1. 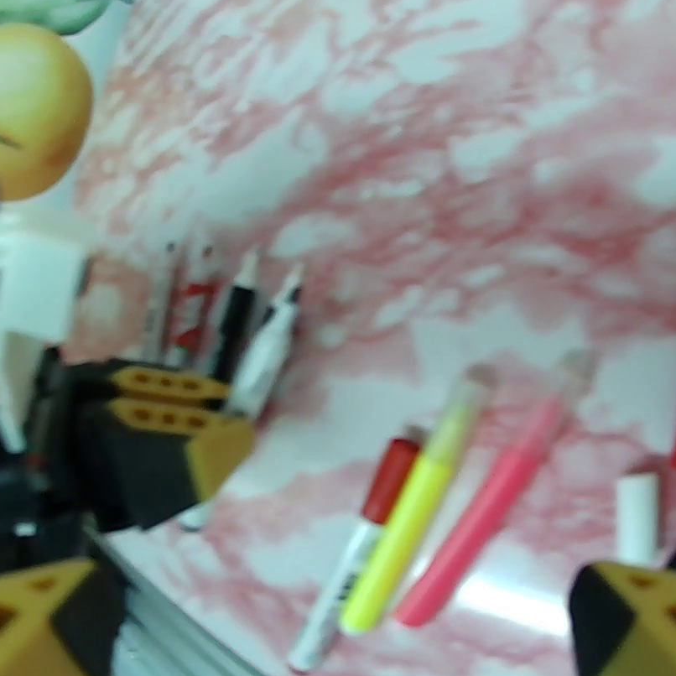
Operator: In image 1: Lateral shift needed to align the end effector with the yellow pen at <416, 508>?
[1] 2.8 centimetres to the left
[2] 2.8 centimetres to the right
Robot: 2
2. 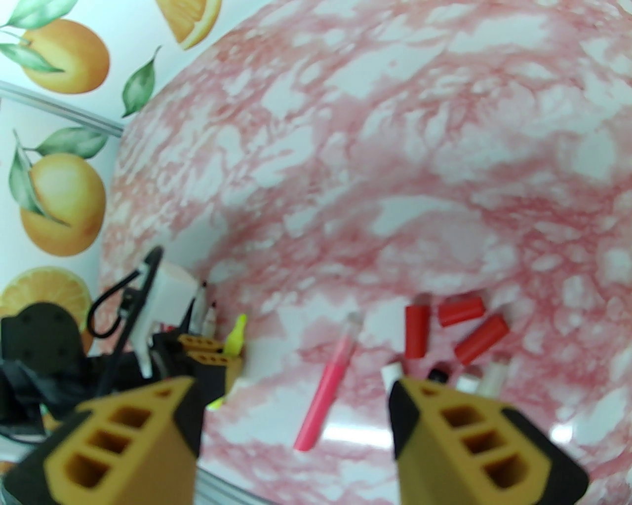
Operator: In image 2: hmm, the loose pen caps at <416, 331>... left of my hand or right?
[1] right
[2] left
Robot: 1
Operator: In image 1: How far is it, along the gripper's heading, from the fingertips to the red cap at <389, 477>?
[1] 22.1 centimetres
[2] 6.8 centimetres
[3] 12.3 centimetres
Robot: 3
